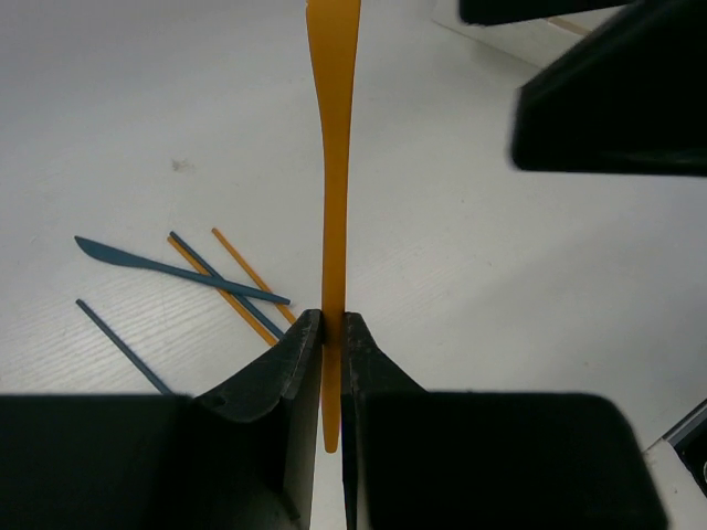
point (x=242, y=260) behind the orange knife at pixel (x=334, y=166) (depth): 0.25m
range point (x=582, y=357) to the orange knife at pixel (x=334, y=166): 0.38m
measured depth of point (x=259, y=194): 0.40m
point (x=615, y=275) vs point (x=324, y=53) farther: Point (x=615, y=275)
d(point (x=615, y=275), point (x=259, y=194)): 0.37m
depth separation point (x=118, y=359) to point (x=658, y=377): 0.07m
